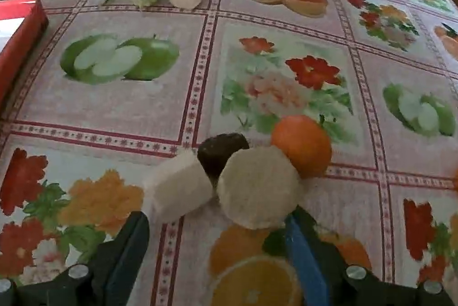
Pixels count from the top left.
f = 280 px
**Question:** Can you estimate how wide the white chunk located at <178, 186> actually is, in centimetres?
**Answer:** Close to 2.6cm.

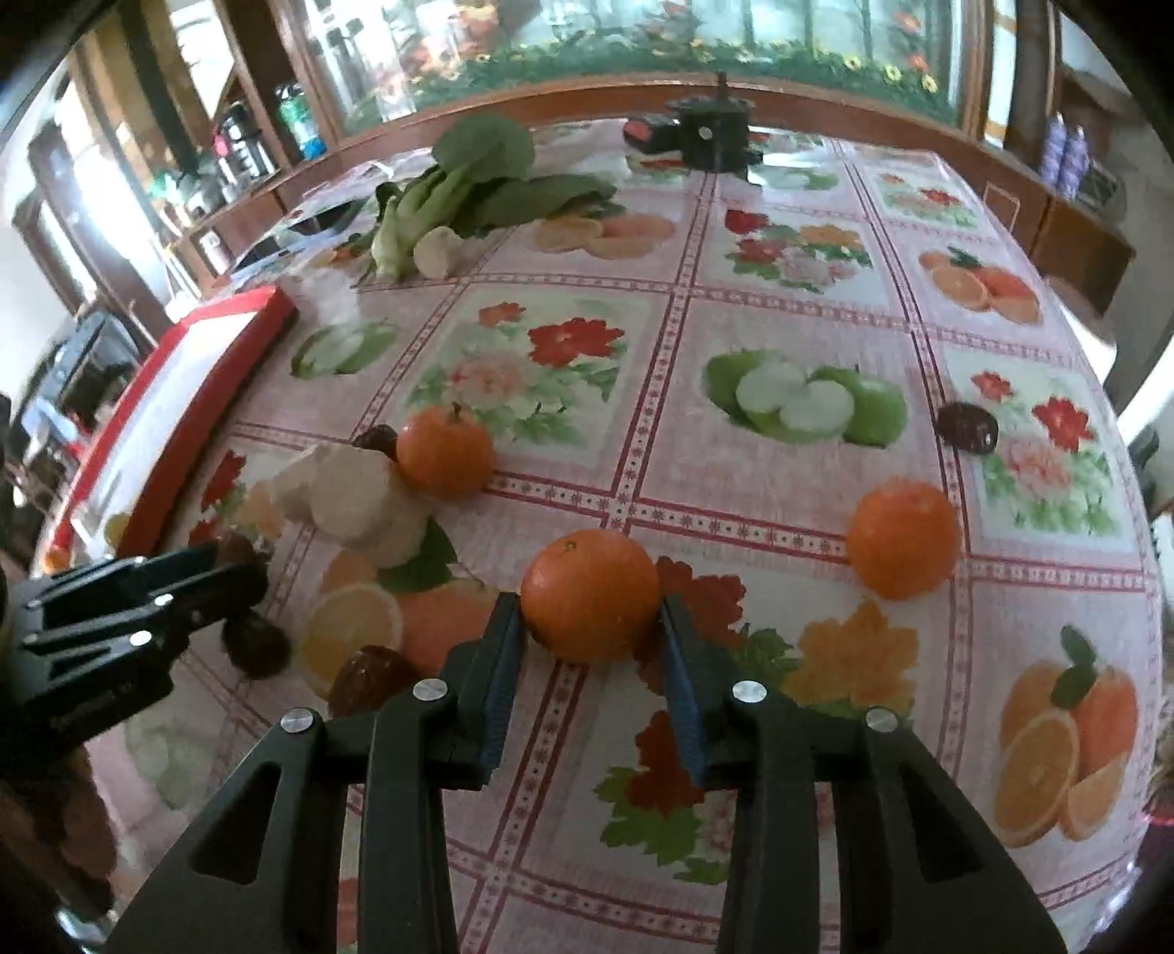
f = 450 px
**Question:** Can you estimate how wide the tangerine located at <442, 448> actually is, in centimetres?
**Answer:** Close to 3.2cm.

